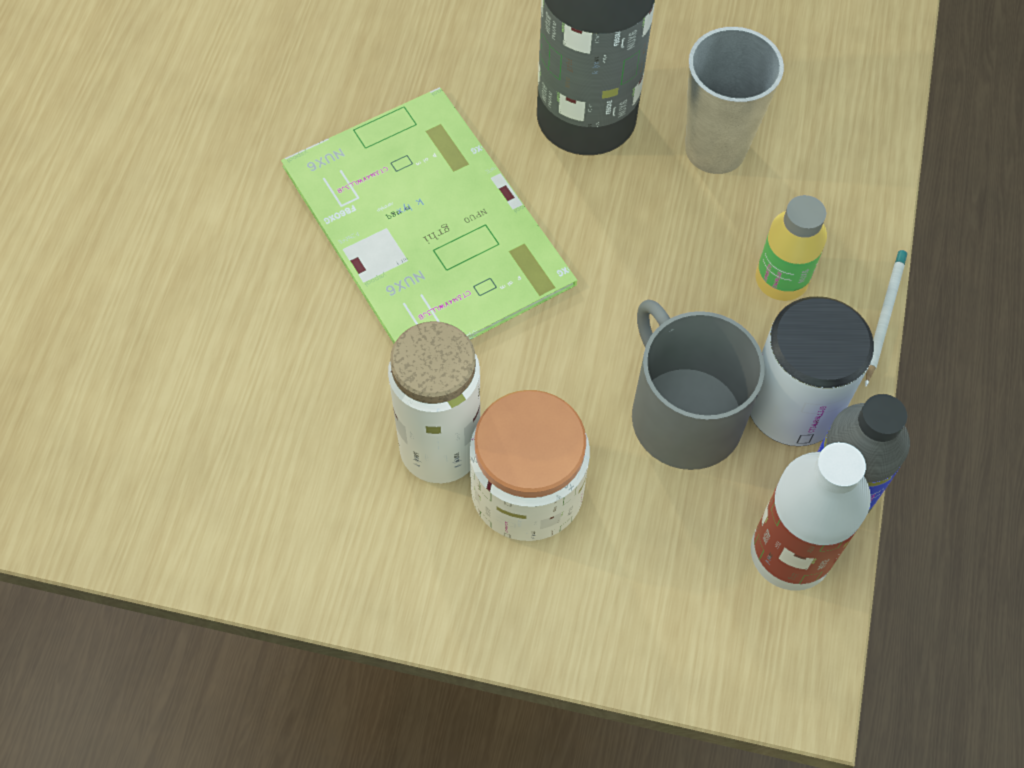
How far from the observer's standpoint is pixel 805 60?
4.032 feet

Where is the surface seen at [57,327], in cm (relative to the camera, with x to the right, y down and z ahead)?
(-36.4, -4.5, 109.8)

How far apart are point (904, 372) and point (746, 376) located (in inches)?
44.16

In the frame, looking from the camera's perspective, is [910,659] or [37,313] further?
[910,659]

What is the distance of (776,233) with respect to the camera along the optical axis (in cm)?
106.0

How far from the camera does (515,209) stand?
1143 mm

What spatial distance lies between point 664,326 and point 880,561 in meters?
1.064

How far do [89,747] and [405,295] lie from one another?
101.0 cm

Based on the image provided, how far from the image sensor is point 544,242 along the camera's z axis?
3.703ft

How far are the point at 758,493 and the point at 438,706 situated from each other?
0.916 metres

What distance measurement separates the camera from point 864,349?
0.973 meters

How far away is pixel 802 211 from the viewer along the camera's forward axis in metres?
1.041

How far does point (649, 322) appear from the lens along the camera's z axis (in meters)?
1.061

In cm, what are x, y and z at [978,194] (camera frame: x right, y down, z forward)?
(75.4, -30.6, 222.0)

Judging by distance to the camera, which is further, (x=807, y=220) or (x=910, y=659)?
(x=910, y=659)

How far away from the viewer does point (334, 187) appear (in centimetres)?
115.0

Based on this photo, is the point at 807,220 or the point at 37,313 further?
the point at 37,313

